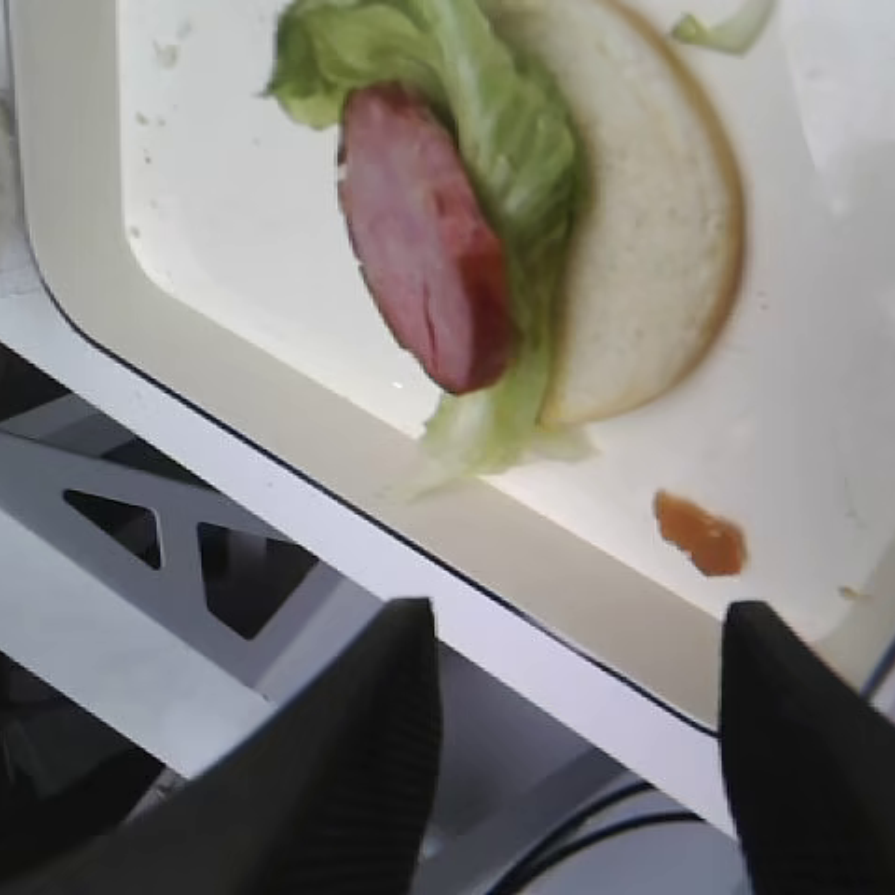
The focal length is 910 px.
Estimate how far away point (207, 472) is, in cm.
30.9
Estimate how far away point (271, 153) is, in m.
0.230
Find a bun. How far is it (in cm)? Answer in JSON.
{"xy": [642, 224], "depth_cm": 17.3}
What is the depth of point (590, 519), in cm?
22.7
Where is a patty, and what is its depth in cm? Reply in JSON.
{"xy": [422, 232], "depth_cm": 16.3}
